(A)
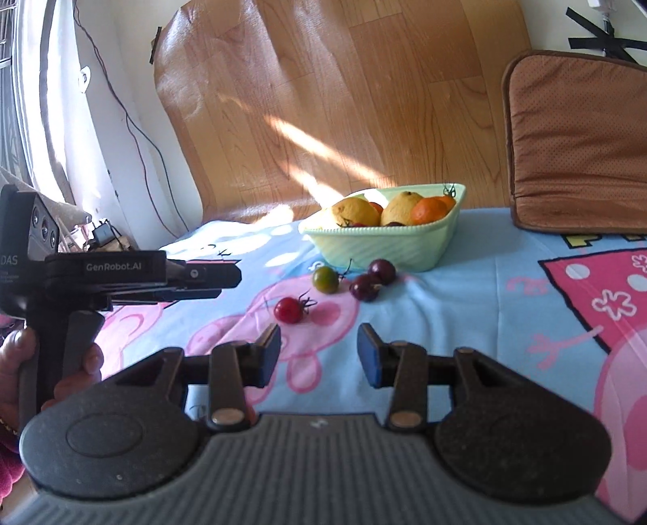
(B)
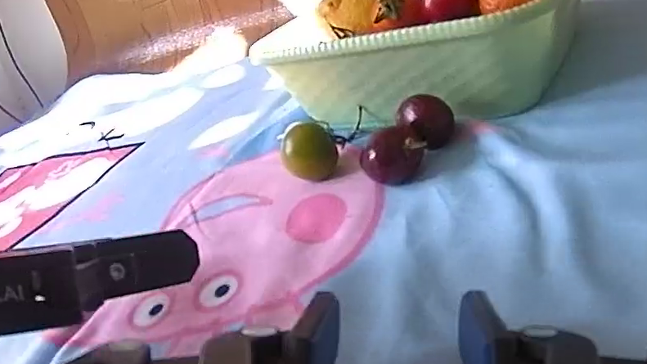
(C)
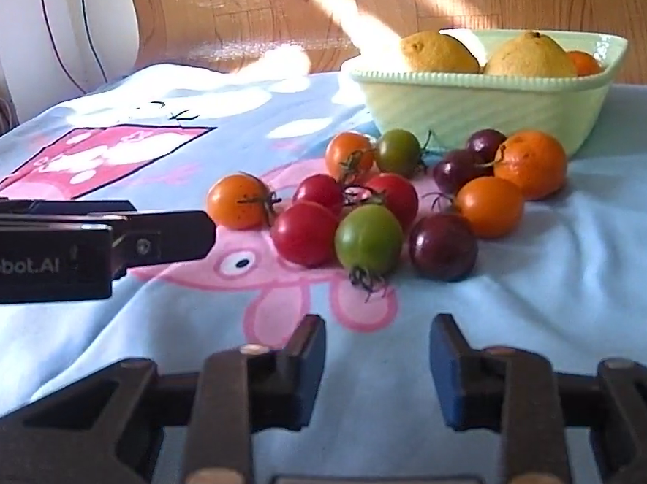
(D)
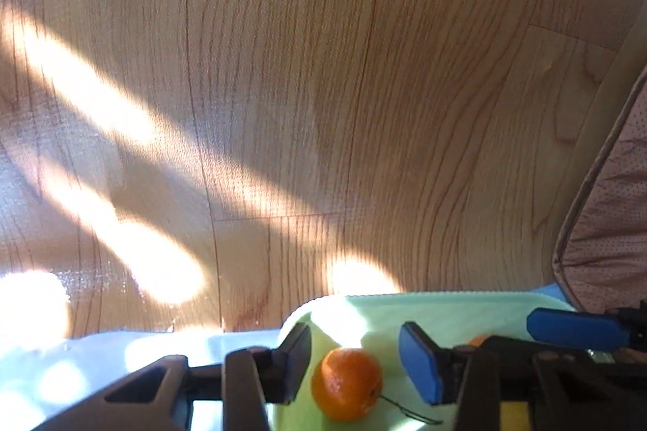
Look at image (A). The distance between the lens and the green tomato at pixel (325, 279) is 11.5 inches.
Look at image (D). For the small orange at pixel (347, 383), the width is 1.4 inches.
